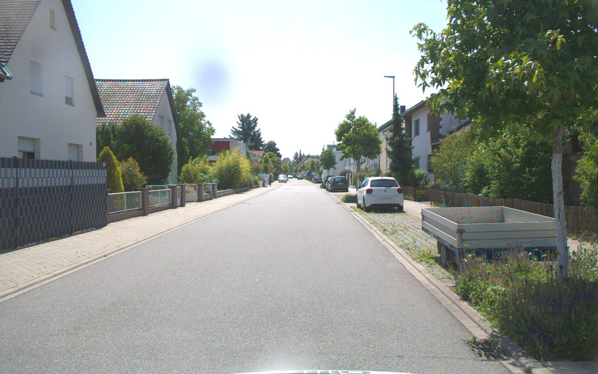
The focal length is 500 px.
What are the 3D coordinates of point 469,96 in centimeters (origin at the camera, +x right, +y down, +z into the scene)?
(201, -101, 610)

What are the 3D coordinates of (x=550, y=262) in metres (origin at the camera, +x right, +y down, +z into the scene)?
(3.15, 0.96, 6.43)

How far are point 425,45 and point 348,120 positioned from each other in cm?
2509

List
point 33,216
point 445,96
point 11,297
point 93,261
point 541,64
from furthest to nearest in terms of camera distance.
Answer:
point 33,216 > point 93,261 > point 11,297 > point 445,96 > point 541,64

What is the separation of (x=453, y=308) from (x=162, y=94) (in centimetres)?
3286

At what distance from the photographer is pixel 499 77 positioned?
205 inches

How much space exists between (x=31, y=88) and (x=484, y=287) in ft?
56.9

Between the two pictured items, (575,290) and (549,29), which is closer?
(549,29)

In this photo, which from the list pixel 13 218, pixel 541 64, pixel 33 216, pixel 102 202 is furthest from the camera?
pixel 102 202

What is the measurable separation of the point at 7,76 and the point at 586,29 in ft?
51.2

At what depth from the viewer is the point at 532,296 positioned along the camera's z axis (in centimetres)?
545

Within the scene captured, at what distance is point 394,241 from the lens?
1199cm

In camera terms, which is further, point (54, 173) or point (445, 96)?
point (54, 173)

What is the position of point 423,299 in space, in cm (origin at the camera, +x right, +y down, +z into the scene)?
(154, 142, 647)

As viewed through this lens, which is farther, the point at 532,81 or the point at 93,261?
the point at 93,261

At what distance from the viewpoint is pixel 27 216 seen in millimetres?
11102

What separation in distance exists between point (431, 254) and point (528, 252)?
2.34 m

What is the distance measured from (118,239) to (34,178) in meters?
2.31

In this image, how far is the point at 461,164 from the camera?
865 inches

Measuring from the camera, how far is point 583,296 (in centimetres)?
463

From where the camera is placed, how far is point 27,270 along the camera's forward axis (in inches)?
332

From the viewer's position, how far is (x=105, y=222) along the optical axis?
607 inches

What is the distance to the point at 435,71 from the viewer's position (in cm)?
609
